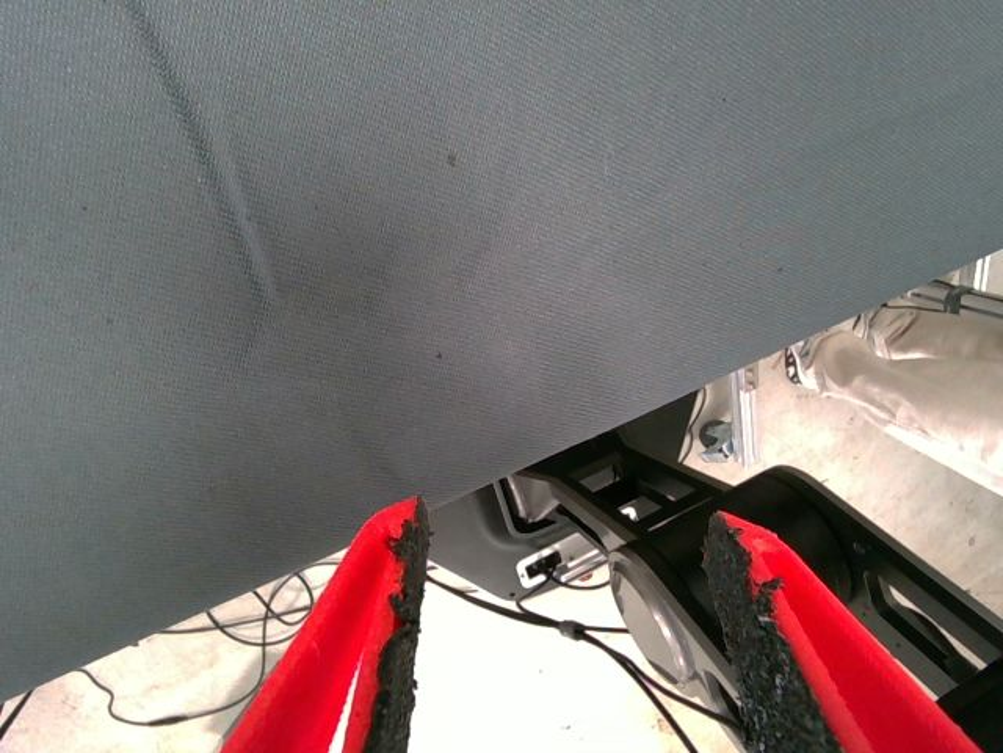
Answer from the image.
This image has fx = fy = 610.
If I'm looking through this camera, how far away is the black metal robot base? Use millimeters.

590 mm

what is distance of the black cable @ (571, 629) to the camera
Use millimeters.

641 mm

